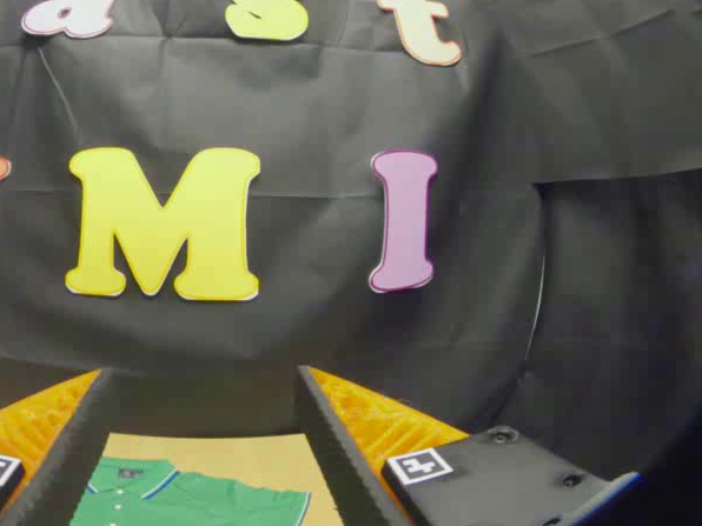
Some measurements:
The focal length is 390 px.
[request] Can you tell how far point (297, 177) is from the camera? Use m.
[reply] 0.690
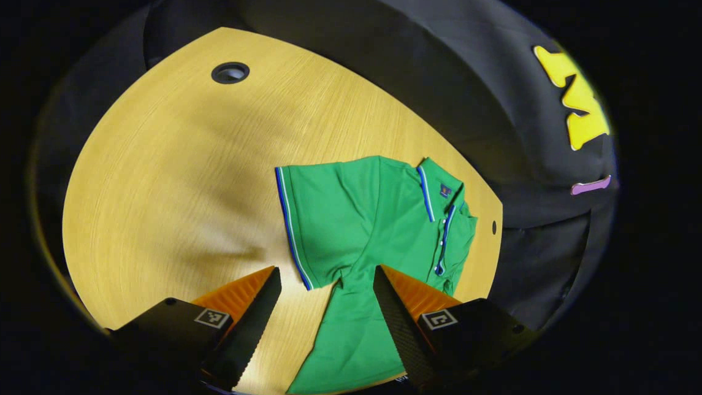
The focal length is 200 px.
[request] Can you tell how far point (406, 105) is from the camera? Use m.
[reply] 0.346
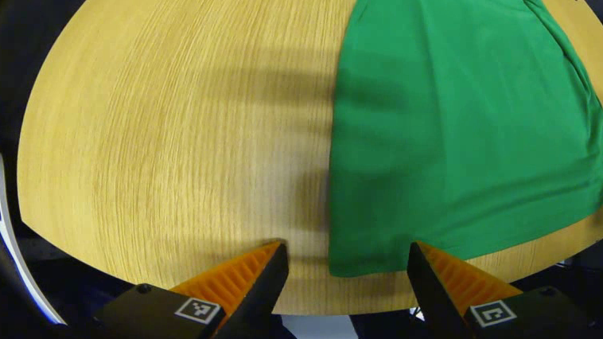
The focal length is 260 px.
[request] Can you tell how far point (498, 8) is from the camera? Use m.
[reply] 0.156
